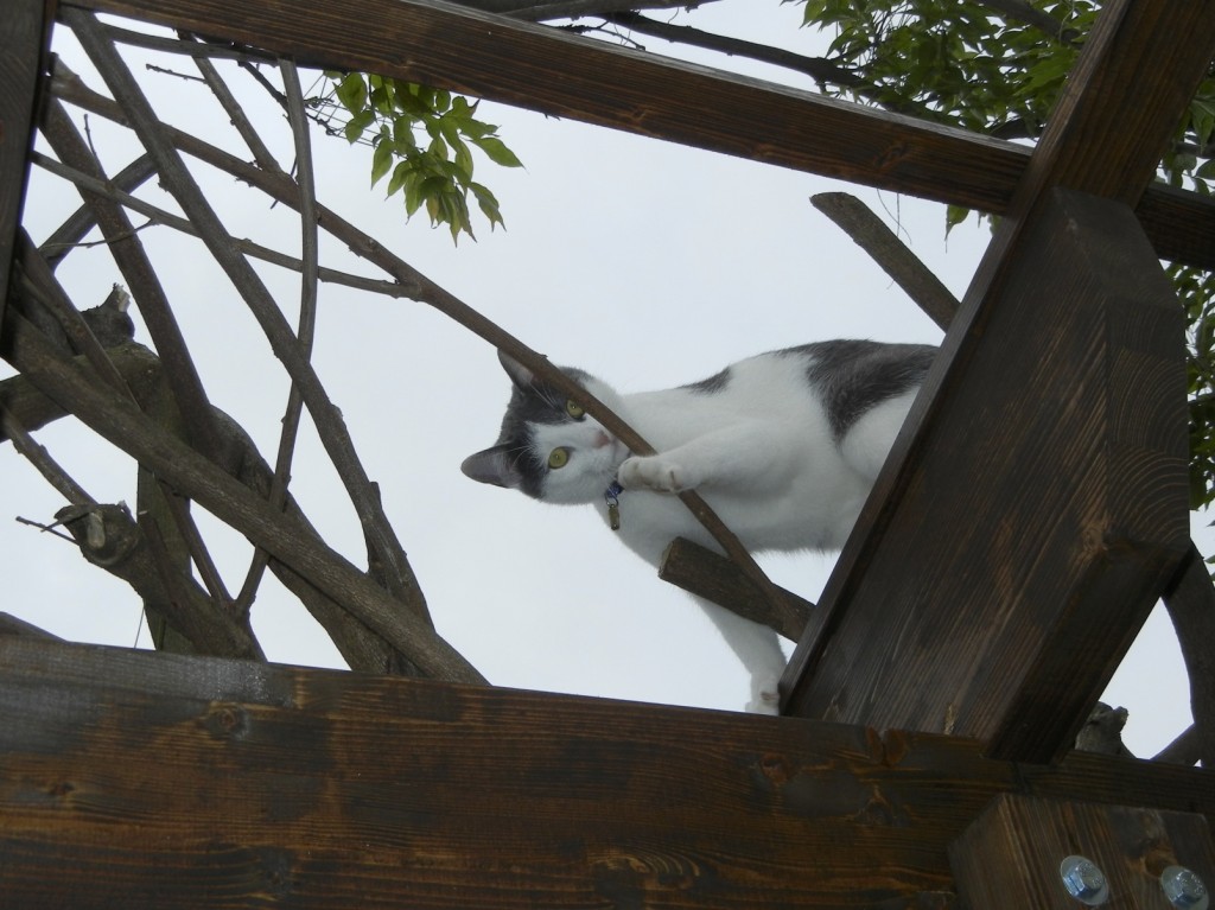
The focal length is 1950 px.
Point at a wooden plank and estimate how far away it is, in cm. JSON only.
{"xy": [1024, 507], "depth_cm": 127.2}
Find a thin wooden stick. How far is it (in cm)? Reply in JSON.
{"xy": [457, 313], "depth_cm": 155.5}
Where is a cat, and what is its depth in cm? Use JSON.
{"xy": [726, 453], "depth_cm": 181.7}
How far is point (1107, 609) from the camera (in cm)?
122.4
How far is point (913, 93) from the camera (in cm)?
197.1
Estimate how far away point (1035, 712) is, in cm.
124.6
